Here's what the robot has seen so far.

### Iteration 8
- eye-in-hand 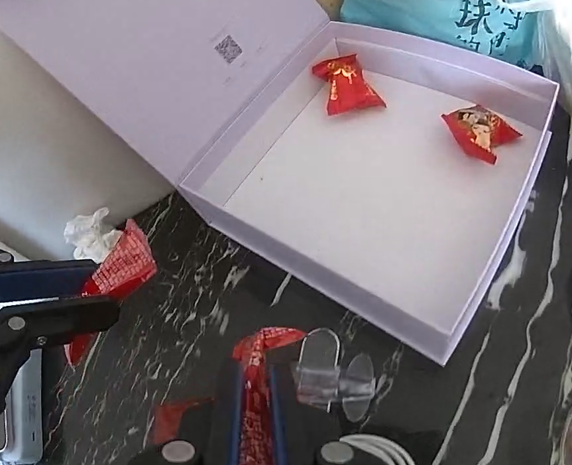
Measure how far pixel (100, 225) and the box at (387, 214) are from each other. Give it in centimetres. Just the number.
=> 24.8

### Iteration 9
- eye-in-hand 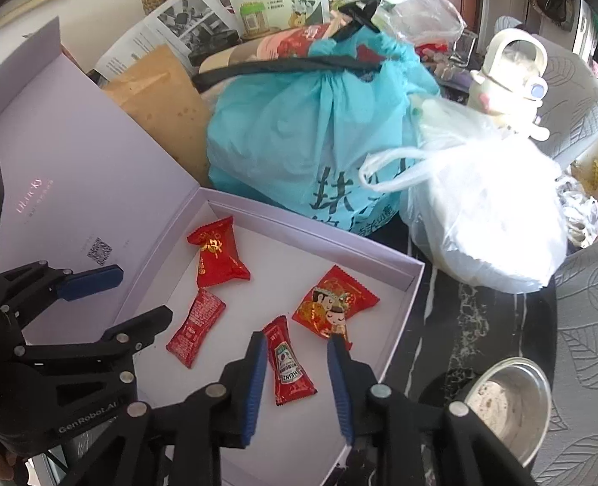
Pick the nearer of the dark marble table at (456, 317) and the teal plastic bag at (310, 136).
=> teal plastic bag
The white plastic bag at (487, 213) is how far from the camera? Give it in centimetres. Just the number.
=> 14.8
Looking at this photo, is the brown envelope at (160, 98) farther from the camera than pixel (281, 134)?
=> yep
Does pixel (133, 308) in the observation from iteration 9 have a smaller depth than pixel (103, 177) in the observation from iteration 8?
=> yep
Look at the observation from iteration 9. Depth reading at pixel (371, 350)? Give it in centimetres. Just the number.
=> 20.4

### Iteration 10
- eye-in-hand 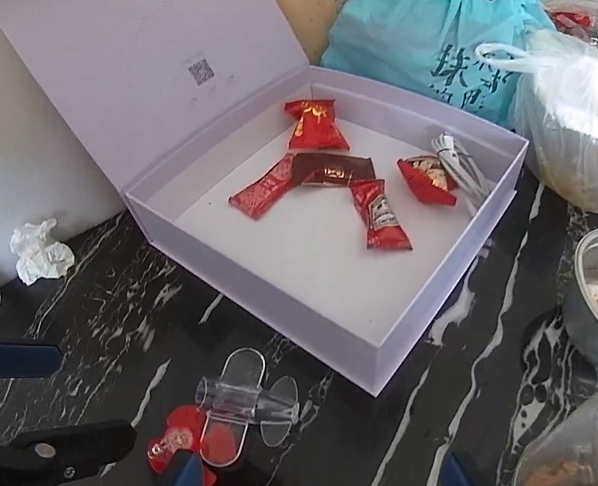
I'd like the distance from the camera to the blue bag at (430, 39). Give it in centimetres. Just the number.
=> 28.9
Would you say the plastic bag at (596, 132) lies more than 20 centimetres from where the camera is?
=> yep
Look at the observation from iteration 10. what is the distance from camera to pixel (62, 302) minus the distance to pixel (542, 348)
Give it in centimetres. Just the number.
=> 7.7

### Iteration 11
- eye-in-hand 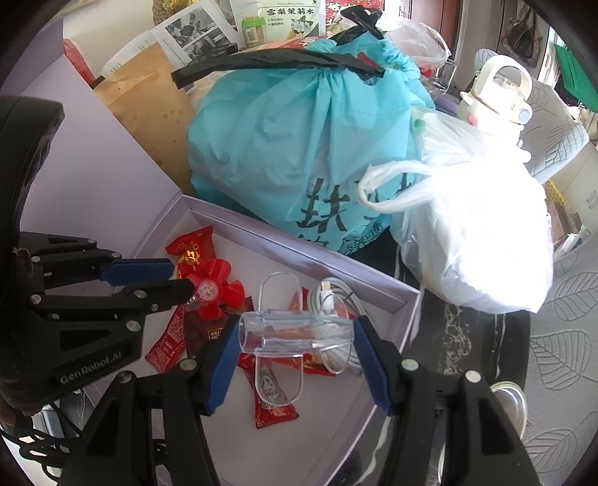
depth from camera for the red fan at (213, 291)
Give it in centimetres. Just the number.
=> 16.9
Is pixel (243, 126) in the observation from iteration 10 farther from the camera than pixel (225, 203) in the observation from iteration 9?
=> yep

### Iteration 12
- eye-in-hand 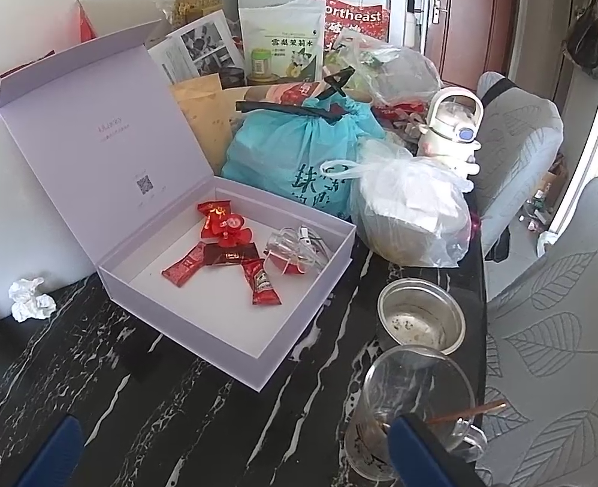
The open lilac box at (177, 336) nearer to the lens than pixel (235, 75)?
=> yep
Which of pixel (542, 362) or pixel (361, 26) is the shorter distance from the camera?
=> pixel (542, 362)
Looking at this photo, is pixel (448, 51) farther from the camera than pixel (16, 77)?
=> yep
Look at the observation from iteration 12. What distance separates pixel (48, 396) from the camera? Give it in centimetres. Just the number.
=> 30.2
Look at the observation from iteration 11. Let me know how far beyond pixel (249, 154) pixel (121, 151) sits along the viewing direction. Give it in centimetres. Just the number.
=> 2.2
